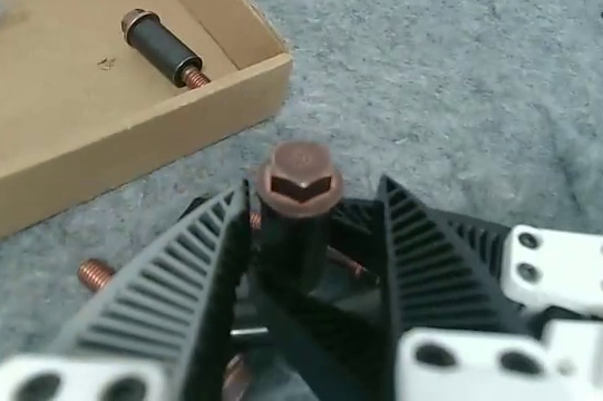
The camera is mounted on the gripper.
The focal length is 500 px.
What would you say the width of the dark sleeve is (cm)?
Answer: Just about 1.6 centimetres.
Q: distance between the dark sleeve at (x=290, y=245) and the copper hex-head bolt at (x=299, y=179) (cm)?
Answer: That's roughly 1.8 centimetres.
